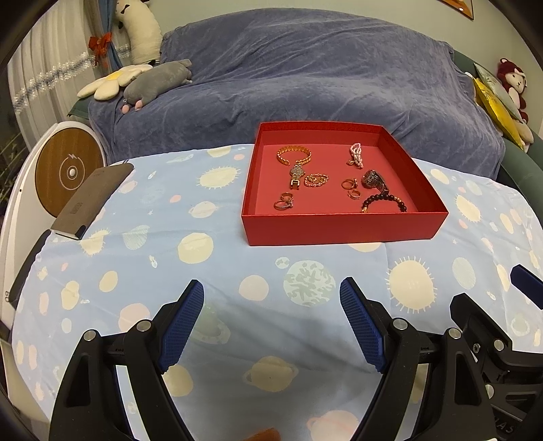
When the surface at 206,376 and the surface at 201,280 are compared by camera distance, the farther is the surface at 201,280.
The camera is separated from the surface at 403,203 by 25.5 cm.
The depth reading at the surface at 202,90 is 76.7 cm.
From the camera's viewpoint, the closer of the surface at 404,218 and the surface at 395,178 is the surface at 404,218.
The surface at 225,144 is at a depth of 79.4 cm.
